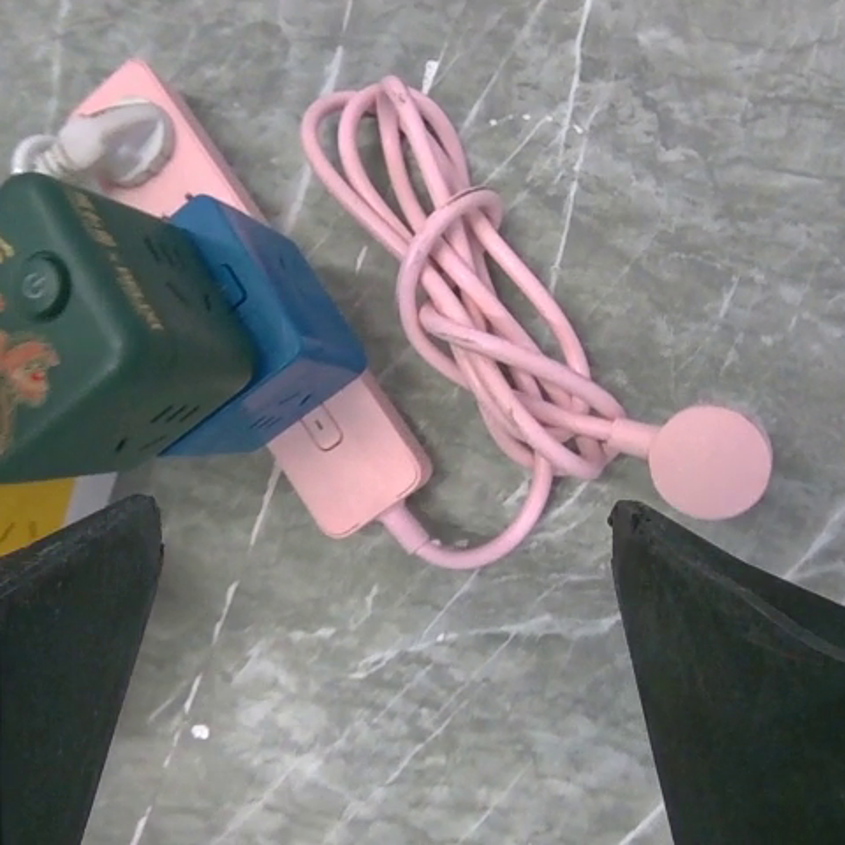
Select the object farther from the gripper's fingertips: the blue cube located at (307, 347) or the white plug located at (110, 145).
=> The white plug
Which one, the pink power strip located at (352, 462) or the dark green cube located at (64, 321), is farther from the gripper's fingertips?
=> The pink power strip
